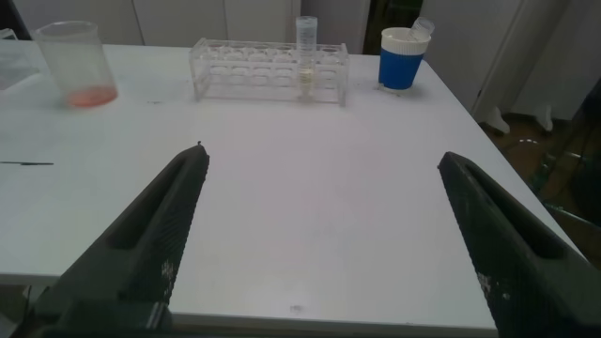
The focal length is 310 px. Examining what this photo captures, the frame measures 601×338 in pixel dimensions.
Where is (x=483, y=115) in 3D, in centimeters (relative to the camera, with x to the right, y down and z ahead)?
(101.3, -31.0, 166.0)

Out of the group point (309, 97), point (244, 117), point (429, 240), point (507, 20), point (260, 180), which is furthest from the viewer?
point (507, 20)

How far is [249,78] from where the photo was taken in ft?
1.64

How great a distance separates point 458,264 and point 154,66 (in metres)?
0.60

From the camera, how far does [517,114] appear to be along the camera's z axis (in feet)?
5.94

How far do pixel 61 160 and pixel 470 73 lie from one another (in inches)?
65.87

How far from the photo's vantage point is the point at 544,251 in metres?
0.08

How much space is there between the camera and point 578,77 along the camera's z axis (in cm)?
161.4

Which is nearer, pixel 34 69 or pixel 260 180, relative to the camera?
pixel 260 180

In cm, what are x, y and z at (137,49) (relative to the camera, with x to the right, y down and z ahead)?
(-34.3, -26.2, 64.4)

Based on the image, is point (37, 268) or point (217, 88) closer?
point (37, 268)

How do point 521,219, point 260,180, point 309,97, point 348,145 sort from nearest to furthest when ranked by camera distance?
point 521,219 < point 260,180 < point 348,145 < point 309,97

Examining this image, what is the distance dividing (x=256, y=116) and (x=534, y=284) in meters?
0.41

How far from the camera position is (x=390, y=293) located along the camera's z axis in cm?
24.3

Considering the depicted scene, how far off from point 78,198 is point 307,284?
0.827 feet

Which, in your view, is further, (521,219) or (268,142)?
(268,142)

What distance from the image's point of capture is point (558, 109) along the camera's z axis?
1.73 m

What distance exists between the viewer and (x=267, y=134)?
41.5 centimetres

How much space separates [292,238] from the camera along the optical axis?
28.3 centimetres

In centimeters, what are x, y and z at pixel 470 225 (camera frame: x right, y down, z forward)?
(5.4, 1.7, 9.5)

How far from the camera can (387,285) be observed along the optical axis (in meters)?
0.25

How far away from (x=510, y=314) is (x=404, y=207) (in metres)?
0.25

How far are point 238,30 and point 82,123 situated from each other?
3.278ft
